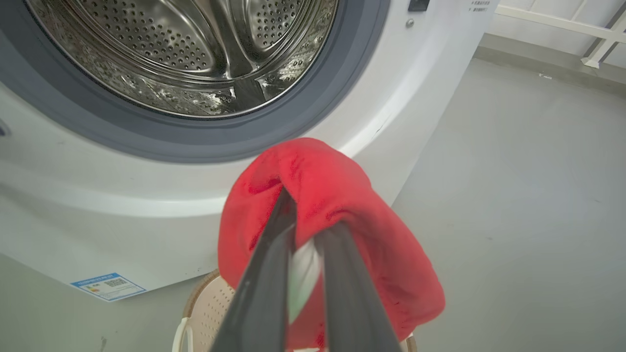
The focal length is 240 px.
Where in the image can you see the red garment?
(338, 186)

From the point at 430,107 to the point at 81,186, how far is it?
1.472 feet

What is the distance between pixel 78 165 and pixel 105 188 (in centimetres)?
4.1

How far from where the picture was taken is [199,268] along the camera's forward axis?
1.498 ft

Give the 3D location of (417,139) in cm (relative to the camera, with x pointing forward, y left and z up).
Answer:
(38.7, -17.2, 4.9)

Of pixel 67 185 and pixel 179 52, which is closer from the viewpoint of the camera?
pixel 67 185

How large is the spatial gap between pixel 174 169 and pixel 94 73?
0.143 meters

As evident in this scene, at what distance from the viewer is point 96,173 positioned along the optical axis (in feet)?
0.856

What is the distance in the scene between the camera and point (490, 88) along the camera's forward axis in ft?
3.656

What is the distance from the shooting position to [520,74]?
1.228 m

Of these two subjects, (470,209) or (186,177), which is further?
(470,209)

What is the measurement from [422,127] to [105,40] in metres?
0.627

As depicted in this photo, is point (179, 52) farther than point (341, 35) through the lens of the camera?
Yes

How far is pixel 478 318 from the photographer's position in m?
0.472

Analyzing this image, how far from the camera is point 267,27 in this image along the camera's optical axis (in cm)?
57.7

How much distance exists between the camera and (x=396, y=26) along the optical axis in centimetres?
25.4

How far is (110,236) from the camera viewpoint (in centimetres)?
31.0

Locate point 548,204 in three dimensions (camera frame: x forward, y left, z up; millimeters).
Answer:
(666, -690, -100)
